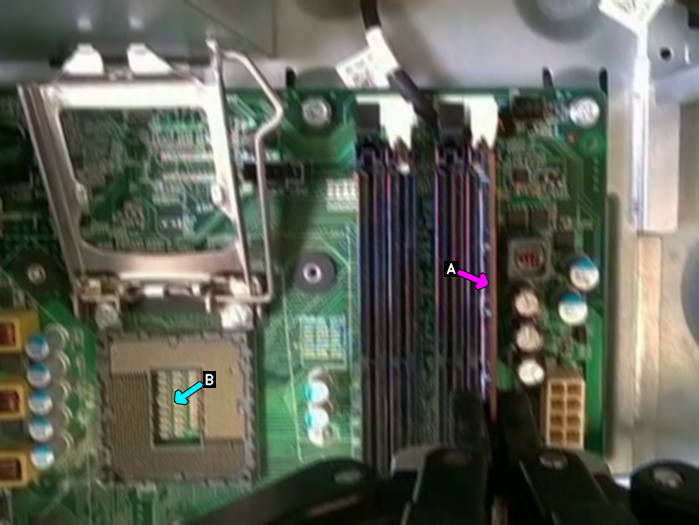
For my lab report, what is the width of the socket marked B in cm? 4.0 cm
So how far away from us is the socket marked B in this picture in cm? 18.2 cm
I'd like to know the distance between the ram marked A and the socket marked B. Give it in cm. 9.1 cm
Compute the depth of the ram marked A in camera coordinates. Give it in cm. 16.9 cm
